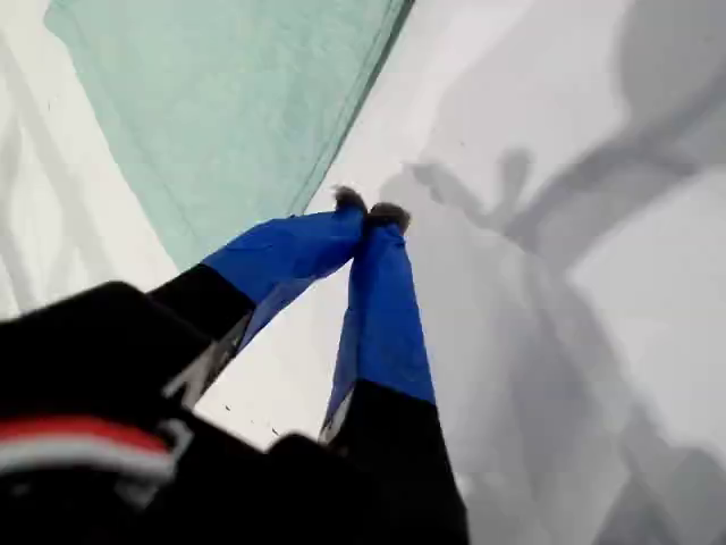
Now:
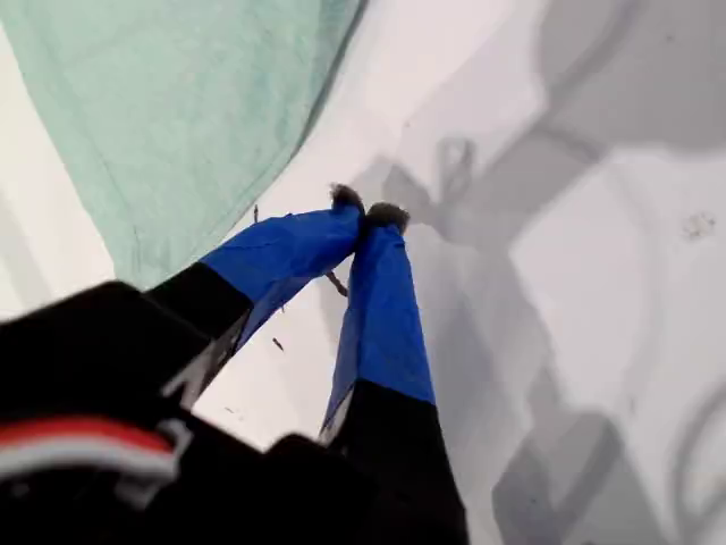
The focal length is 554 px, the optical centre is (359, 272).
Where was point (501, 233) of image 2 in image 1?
[561, 253]
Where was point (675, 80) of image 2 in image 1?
out of view
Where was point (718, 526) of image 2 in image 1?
out of view
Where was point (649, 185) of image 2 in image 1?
out of view
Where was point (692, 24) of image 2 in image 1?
out of view
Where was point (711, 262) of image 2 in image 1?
out of view
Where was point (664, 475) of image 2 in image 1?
out of view
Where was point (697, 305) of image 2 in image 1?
out of view
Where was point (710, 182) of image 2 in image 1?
out of view
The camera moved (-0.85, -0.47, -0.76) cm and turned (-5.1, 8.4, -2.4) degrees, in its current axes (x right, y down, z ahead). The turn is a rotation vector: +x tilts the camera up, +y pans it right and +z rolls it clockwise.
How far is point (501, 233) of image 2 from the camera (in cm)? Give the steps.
Same point in image 1: (561, 253)
Lens distortion: small
Corrected for the turn = (561, 253) rotated by (5.1, -8.4, 2.4) degrees = (476, 212)
Disparity in x = 476 - 501 = -25 px
Pixels from centre = 476 - 359 = 117 px
Depth = (focal length × move right - pixels from centre × move ahead) / disparity = (554 × (-0.85) - 117 × (-0.76)) / (-25) = (-470.9 - (-88.92)) / (-25) = -381.98 / (-25) = 15.3 cm
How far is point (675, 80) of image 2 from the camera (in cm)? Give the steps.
Same point in image 1: out of view, so can't triangulate
Estimated depth ≈ 11.7 cm
